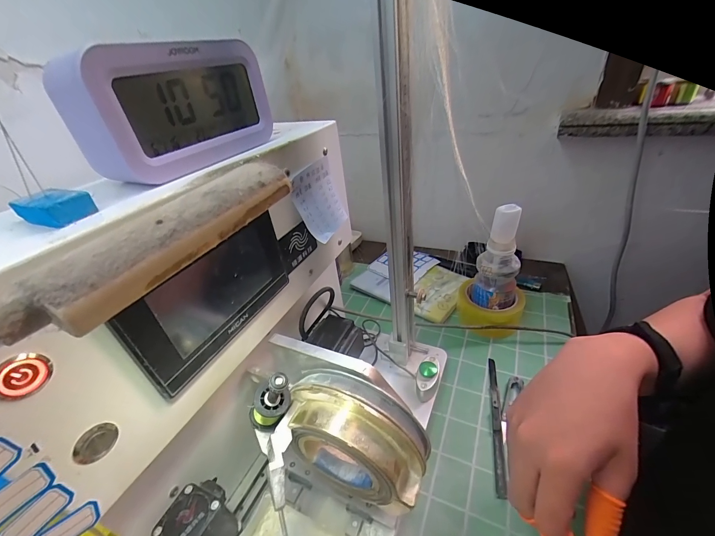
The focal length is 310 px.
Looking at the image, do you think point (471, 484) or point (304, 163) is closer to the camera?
point (304, 163)

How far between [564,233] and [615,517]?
0.490 m

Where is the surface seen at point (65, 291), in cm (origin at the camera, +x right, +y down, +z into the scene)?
(-7.2, 0.6, 7.7)

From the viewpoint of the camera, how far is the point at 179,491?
0.894 feet

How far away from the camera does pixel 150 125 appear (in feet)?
0.657

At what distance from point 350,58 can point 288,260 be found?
472mm

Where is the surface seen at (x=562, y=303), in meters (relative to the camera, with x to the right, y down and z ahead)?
(0.360, 0.063, 0.549)

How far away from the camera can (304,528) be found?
307mm

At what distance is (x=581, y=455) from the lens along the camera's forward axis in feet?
0.722

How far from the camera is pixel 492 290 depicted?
1.589 ft

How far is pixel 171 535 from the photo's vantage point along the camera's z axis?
243 mm

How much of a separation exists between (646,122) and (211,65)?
550mm

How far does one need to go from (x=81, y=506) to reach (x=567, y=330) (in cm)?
58.6

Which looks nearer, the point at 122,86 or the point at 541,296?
the point at 122,86

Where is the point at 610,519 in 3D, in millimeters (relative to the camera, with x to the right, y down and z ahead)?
(179, 178, 222)

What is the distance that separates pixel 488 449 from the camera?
0.370 meters

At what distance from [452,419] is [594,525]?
0.615ft

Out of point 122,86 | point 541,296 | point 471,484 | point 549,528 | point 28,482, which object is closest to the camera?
point 28,482

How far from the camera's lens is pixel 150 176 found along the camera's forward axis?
20.2cm

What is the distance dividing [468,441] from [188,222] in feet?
1.334

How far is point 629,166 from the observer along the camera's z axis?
0.481 m

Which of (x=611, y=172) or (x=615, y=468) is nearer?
(x=615, y=468)

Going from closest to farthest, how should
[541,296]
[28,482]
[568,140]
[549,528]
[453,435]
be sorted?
[28,482], [549,528], [453,435], [568,140], [541,296]
